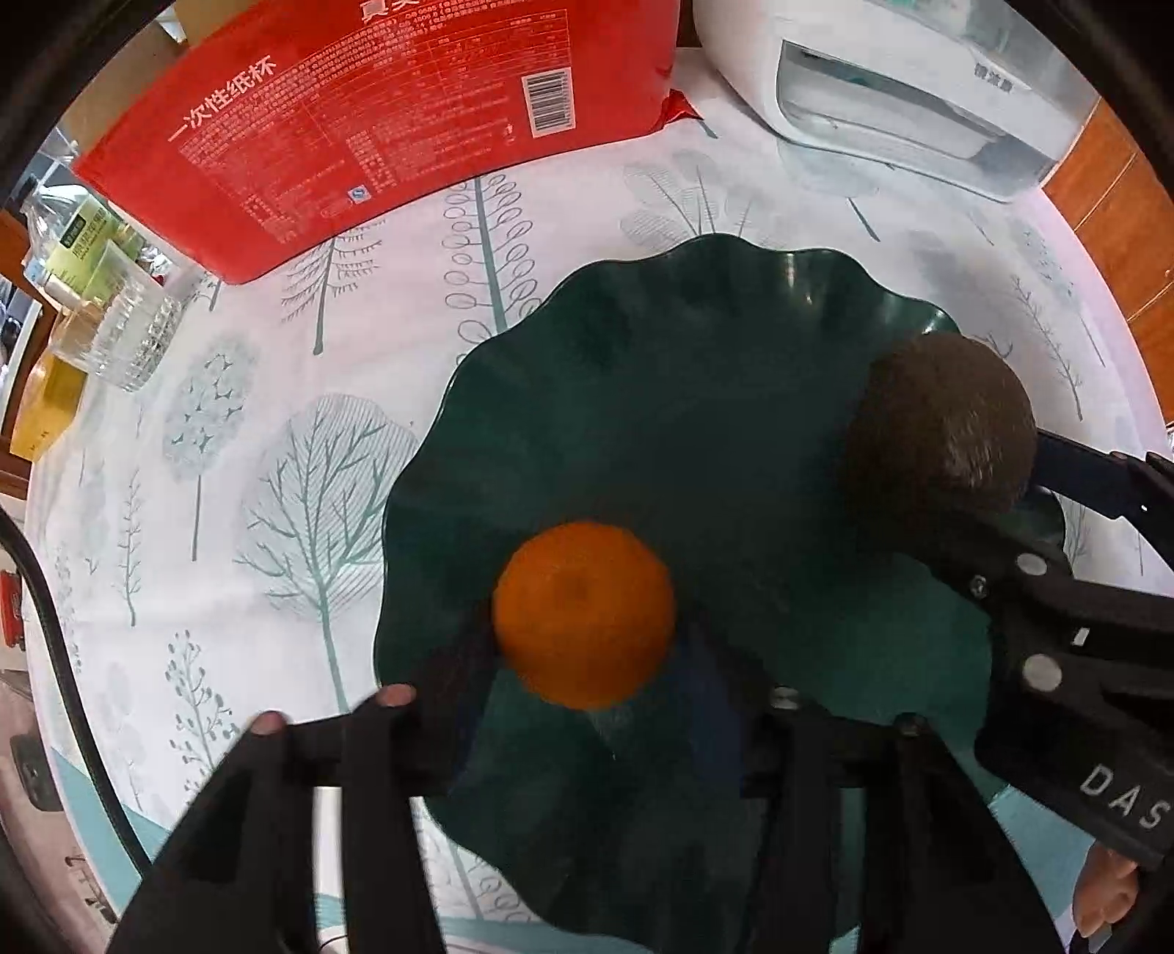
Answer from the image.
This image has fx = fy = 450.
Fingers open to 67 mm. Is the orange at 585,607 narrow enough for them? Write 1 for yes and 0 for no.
1
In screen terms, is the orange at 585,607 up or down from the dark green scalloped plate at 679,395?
Down.
